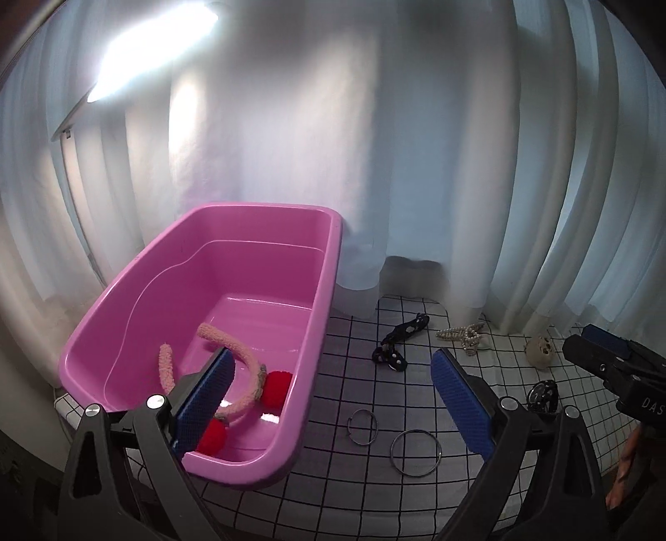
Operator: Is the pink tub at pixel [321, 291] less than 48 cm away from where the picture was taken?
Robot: Yes
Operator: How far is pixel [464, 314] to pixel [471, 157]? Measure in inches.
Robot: About 10.5 in
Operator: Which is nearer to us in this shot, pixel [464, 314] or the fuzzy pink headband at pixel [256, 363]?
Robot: The fuzzy pink headband at pixel [256, 363]
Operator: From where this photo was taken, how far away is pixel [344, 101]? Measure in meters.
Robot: About 0.254 m
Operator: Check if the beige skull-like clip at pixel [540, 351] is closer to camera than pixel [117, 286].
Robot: No
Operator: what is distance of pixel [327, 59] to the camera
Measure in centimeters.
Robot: About 23.6 cm
